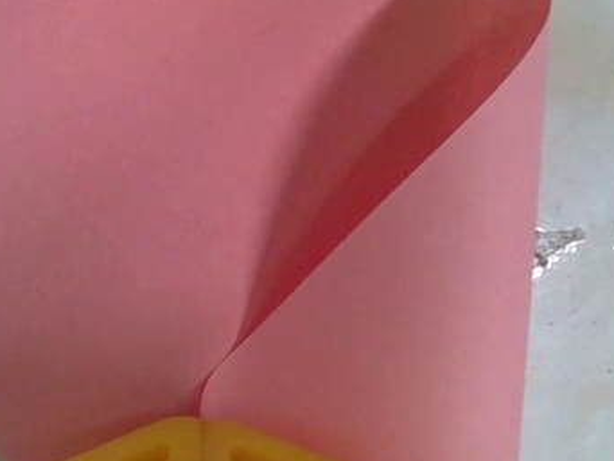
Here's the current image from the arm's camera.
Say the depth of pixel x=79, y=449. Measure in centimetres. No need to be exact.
About 9cm.
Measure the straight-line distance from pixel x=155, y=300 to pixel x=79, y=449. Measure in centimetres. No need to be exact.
About 2cm.
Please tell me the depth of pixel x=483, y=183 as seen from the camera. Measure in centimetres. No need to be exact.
About 10cm.
